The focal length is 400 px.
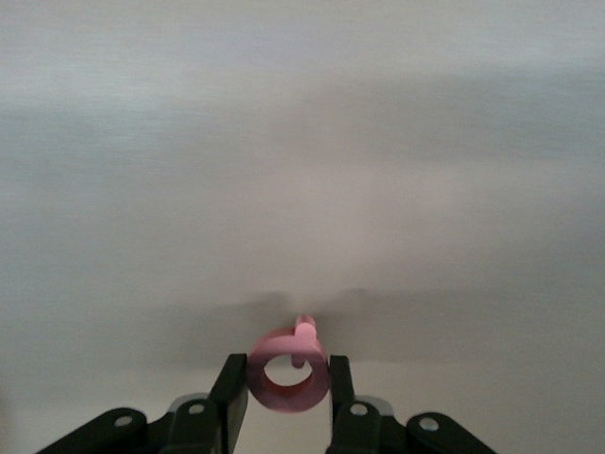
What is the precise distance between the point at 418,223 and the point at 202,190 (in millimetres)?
91

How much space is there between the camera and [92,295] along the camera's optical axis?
0.186 metres

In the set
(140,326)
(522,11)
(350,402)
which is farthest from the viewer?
(140,326)

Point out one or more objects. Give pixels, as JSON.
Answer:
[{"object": "round pink foam letter", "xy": [287, 373]}]

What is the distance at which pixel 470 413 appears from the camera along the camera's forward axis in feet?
0.625

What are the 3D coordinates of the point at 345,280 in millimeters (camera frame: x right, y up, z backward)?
(19, -23, -175)

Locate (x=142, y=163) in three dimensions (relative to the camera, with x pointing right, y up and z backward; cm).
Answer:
(-6.6, 2.6, -16.7)

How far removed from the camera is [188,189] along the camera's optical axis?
0.168 meters

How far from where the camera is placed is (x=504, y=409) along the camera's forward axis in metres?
0.189

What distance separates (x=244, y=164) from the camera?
164 millimetres

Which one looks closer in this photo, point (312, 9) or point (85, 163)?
point (312, 9)

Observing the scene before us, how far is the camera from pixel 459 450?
95mm

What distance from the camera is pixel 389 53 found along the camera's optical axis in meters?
0.148

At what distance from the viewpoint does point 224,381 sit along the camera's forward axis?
0.136 meters

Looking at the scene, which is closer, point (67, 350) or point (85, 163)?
point (85, 163)

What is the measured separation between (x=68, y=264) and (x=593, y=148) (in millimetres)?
226

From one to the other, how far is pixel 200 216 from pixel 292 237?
0.040 m

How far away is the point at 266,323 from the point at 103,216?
86 mm
